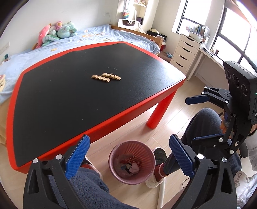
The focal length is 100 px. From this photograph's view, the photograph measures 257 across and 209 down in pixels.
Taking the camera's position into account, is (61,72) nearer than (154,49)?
Yes

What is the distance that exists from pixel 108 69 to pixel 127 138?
493 mm

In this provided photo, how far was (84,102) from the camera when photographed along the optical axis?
0.212 meters

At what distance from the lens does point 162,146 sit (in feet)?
2.172

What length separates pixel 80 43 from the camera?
0.675m

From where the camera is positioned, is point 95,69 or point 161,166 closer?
point 95,69

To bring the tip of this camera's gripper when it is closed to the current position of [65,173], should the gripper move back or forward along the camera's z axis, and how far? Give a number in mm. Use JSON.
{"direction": "back", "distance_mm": 78}

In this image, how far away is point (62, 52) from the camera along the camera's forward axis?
1.250 feet

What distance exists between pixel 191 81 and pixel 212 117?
60.01 inches

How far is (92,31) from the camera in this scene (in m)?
1.083

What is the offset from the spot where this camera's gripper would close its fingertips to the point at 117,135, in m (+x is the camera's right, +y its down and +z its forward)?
(-0.084, 0.148, 0.540)

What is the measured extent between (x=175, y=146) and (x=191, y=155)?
0.079 ft

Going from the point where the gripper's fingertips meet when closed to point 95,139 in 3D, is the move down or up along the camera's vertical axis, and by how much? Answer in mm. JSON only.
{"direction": "down", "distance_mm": 31}

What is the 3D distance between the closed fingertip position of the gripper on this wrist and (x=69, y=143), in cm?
11.5

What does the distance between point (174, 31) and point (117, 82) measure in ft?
7.574

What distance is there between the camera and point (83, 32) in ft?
3.364

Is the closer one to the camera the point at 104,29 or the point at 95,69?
the point at 95,69

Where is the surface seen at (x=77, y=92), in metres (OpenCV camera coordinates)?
(-0.135, -0.042, 0.226)

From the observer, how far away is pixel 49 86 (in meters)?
0.222

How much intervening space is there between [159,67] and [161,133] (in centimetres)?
51.7

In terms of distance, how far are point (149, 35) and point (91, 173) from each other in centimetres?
125.7

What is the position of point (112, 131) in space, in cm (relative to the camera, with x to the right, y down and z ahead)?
(-3.9, 5.1, 22.3)

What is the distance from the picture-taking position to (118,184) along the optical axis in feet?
1.509

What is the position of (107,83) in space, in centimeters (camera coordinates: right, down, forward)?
(-6.2, -7.1, 26.4)

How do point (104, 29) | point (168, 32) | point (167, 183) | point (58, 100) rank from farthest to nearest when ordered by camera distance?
1. point (168, 32)
2. point (104, 29)
3. point (167, 183)
4. point (58, 100)

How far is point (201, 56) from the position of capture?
1.027m

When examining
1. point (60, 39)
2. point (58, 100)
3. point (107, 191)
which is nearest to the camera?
point (107, 191)
